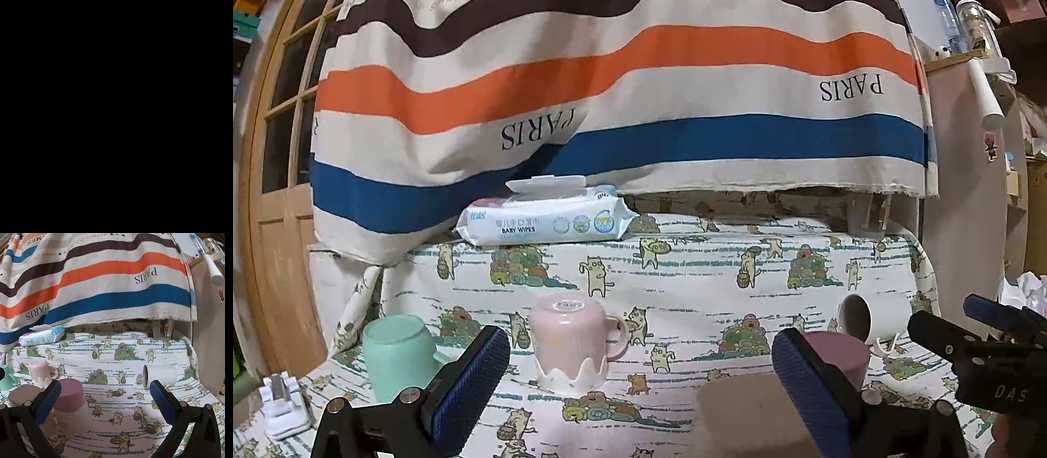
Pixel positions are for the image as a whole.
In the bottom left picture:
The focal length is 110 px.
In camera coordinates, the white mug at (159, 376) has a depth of 29.7 cm.
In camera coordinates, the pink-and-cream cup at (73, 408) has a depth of 14.4 cm.
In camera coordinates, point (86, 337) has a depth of 44.3 cm.
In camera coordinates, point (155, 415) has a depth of 20.2 cm.
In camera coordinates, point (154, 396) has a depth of 9.3 cm.
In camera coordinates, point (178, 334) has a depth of 41.0 cm.
